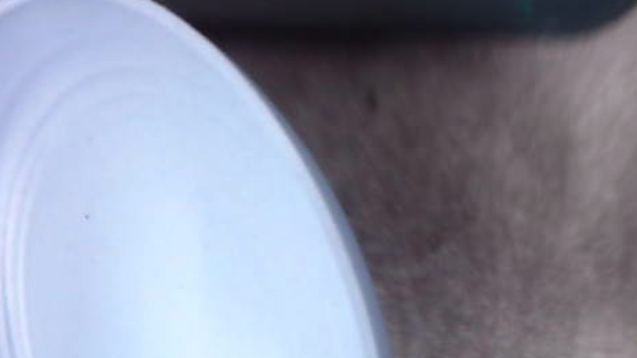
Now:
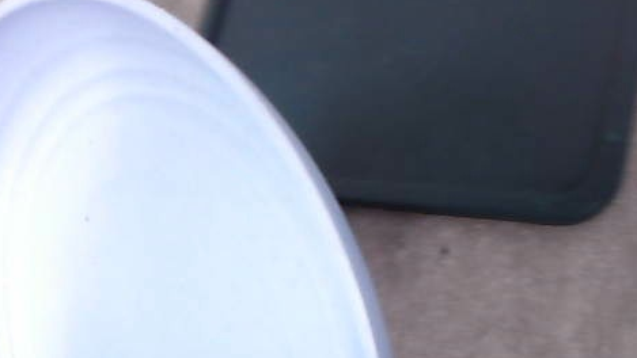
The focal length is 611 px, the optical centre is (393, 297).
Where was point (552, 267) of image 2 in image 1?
[545, 131]
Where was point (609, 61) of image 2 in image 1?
out of view
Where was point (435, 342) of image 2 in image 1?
[369, 260]
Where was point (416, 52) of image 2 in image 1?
out of view
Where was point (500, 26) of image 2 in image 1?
out of view
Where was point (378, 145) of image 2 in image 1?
out of view
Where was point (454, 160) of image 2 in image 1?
out of view
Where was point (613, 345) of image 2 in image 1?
out of view
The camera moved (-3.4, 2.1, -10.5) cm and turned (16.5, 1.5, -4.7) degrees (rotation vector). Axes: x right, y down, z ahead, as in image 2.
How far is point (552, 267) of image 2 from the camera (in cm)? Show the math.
In image 1: (545, 131)
Lens distortion: small
Without the rotation = (545, 131) rotated by (-16.5, -1.5, 4.7) degrees = (529, 323)
Disparity in y = 323 - 267 = 56 px
Pixels from centre = 323 - 297 = 26 px
Depth = (focal length * move down - pixels from centre * move ahead) / disparity = (611 * 2.1 - 26 * (-10.5)) / 56 = (1283.1 - (-273)) / 56 = 1556.1 / 56 = 27.8 cm
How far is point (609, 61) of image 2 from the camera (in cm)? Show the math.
In image 1: out of view, so can't triangulate
Estimated depth ≈ 28.0 cm
